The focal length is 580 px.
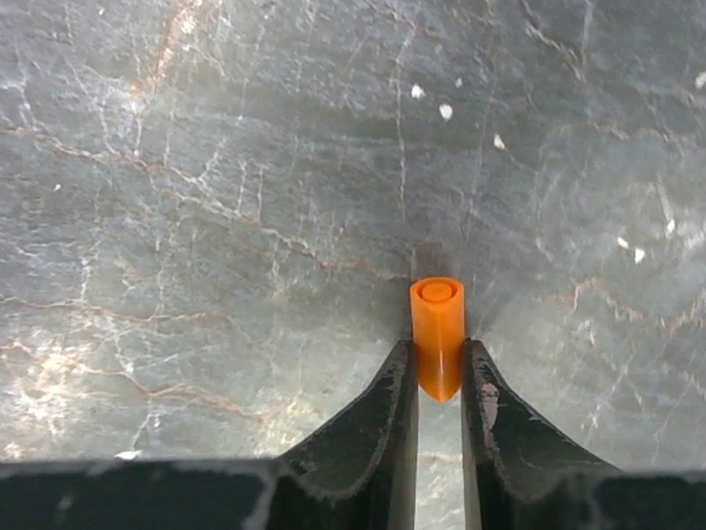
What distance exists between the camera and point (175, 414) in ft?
0.550

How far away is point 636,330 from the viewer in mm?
146

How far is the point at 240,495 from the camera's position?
3.4 cm

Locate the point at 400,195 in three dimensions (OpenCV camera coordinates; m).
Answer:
(0.011, -0.016, 0.132)

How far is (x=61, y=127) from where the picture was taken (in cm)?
13.0

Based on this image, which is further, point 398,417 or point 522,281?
point 522,281

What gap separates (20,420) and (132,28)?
0.111 metres

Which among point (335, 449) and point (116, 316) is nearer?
point (335, 449)

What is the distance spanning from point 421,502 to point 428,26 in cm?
14.1

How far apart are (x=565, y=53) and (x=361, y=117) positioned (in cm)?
4.4

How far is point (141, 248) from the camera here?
0.468 ft

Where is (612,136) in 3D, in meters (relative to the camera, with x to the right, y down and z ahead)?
(0.057, -0.029, 0.122)

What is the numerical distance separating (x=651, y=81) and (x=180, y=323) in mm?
124

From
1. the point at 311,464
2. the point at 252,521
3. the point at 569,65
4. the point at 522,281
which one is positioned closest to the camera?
the point at 252,521

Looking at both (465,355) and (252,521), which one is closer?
(252,521)

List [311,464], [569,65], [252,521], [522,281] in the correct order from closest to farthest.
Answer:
[252,521] < [311,464] < [569,65] < [522,281]

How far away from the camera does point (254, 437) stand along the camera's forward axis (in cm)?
17.1

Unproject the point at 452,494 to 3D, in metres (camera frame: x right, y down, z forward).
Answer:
(0.032, 0.073, 0.180)

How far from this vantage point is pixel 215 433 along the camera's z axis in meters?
0.171

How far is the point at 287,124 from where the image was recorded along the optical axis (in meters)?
0.126

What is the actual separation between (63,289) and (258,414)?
0.189 ft

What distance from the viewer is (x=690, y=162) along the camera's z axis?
4.85 inches

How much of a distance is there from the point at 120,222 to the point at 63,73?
0.032 metres
